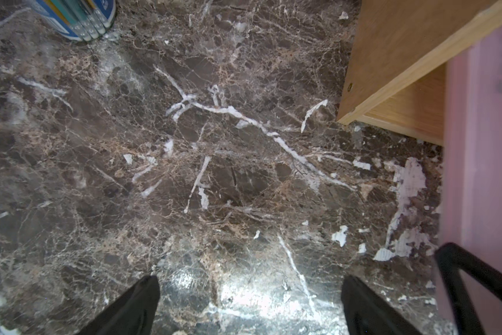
Tell me the gap between the fingertips and the pink case near (477, 123). Answer in inches. Tell me briefly.
6.7 inches from the fingertips.
